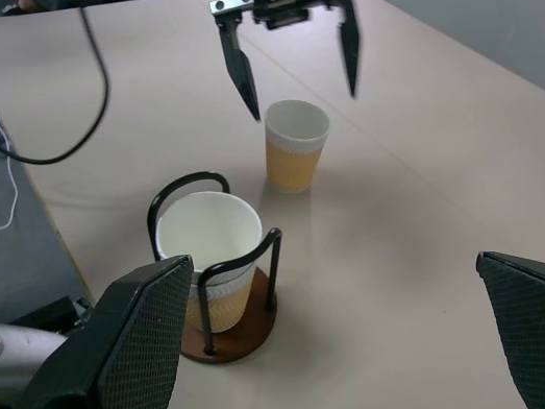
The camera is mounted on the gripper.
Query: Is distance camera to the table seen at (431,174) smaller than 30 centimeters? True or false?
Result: False
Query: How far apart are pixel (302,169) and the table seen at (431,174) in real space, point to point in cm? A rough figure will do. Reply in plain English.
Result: Roughly 18 centimeters in a straight line.
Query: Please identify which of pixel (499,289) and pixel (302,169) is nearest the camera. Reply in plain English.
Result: That's pixel (499,289).
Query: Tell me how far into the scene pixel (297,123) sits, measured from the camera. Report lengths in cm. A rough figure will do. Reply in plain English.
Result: 45 centimeters or so.
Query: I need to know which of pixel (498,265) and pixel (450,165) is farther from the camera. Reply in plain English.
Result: Pixel (450,165).
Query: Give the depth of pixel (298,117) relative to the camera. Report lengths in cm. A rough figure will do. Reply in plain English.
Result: Its depth is about 44 centimeters.
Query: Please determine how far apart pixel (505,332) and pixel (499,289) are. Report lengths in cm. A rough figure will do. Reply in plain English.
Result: Estimated: 1 centimeter.
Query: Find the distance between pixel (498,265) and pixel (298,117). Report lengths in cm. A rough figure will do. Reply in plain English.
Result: Estimated: 37 centimeters.
